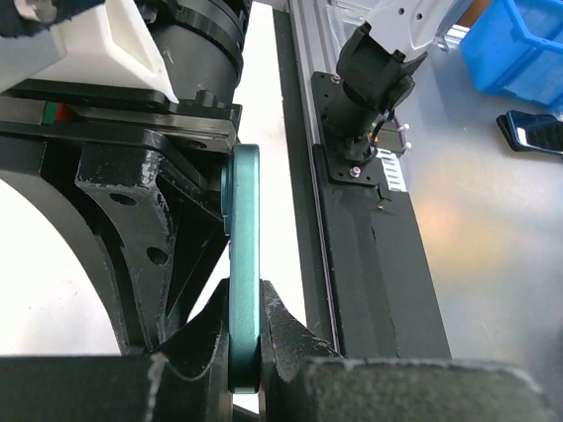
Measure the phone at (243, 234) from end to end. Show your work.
True size ≈ 6.8 cm
Opposite edges: (243, 145), (243, 392)
Size in the image = 392 − 145 = 247 px
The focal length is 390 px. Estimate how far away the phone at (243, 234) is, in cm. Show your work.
Depth = focal length × true size ÷ size in the image = 390 × 6.8 ÷ 247 = 10.7 cm
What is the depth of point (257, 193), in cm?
10.9
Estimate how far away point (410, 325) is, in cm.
42.8
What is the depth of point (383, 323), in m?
0.420
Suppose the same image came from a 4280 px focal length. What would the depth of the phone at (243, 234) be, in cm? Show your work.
Depth = focal length × true size ÷ size in the image = 4280 × 6.8 ÷ 247 = 117.8 cm
